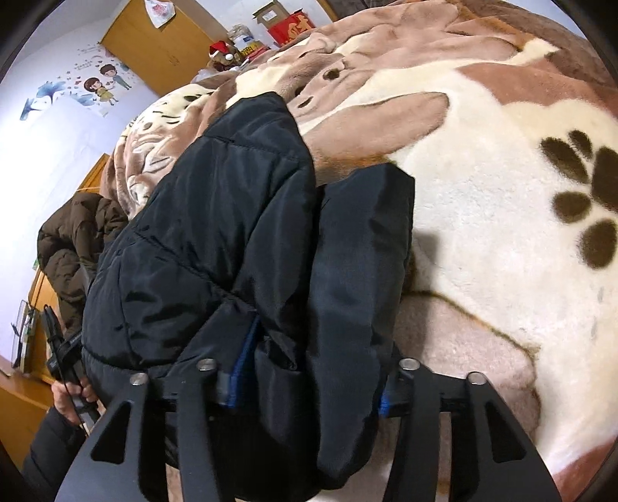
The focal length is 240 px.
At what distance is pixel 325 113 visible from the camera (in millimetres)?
280

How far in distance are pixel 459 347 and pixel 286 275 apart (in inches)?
4.01

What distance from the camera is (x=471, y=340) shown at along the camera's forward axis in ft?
0.336

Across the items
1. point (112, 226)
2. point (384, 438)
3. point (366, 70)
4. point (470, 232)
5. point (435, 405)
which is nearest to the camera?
point (435, 405)

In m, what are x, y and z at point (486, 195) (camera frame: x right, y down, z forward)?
(0.120, -0.043, 0.122)

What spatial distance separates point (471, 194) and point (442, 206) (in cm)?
2.3

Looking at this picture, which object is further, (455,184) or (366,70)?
(366,70)

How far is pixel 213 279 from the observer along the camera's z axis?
123 millimetres

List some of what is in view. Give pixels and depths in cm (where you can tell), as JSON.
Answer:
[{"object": "folded sleeve", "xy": [359, 247], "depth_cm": 9.3}, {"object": "wardrobe", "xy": [155, 43]}]

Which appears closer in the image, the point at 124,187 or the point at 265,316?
the point at 265,316

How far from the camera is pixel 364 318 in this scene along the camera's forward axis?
0.280 ft

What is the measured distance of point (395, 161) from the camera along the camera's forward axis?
0.172m

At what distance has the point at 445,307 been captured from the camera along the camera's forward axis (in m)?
0.119

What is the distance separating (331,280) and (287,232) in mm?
28

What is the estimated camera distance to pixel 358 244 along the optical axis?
0.309 feet

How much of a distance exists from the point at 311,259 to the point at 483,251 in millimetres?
105

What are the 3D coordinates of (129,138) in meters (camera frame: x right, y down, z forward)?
(-0.580, -0.393, 0.536)

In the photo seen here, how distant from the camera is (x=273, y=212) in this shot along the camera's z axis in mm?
108
